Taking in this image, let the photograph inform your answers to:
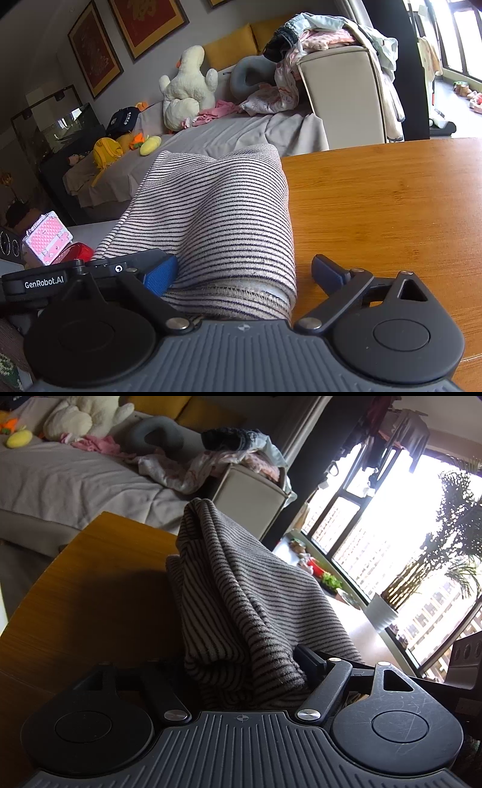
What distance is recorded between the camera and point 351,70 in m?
0.533

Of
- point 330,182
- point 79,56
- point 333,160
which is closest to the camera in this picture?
point 330,182

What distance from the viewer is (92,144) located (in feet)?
6.708

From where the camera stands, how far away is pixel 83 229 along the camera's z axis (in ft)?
2.664

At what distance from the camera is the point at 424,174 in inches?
6.95

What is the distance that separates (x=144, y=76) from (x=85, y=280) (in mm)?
2177

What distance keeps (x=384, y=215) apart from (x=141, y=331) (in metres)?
0.189

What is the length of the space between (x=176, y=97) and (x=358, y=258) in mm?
1544

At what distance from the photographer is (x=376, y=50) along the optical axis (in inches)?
24.06

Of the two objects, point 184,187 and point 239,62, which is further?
point 239,62

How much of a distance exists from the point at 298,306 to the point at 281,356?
0.101m

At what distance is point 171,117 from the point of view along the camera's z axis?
4.687ft

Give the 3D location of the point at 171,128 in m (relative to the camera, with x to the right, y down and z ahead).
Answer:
(-0.520, -0.553, 1.513)

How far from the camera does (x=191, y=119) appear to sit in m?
1.331

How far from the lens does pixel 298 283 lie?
151 mm

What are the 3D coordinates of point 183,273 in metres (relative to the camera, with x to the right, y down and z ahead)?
(-0.035, 0.040, 0.123)

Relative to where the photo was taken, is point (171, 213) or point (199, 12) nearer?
point (171, 213)

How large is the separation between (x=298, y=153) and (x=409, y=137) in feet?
2.721

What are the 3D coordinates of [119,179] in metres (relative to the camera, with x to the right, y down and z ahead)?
(-0.816, -0.163, 1.307)

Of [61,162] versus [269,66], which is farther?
[61,162]

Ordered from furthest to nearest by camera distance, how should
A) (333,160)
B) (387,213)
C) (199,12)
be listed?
(199,12), (333,160), (387,213)

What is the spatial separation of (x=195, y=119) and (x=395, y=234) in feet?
4.346

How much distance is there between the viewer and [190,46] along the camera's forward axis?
4.169ft
